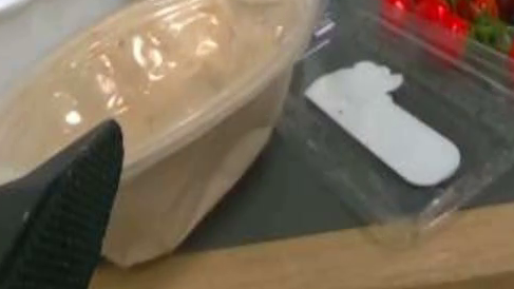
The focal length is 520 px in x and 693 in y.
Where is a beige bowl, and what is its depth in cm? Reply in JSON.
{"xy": [189, 66], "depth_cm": 33.7}
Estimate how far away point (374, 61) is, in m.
0.369
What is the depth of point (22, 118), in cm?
25.8
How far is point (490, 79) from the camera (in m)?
0.301
